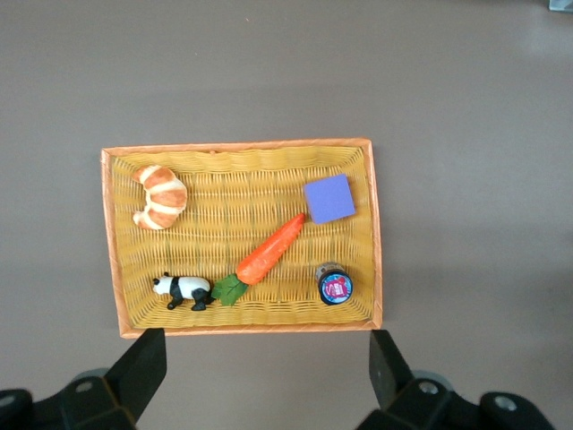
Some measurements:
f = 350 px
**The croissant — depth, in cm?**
About 51.5cm

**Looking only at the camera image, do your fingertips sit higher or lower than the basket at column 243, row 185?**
Lower

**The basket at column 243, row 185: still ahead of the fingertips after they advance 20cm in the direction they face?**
Yes

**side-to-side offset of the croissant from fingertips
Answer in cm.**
Left: 17.4cm

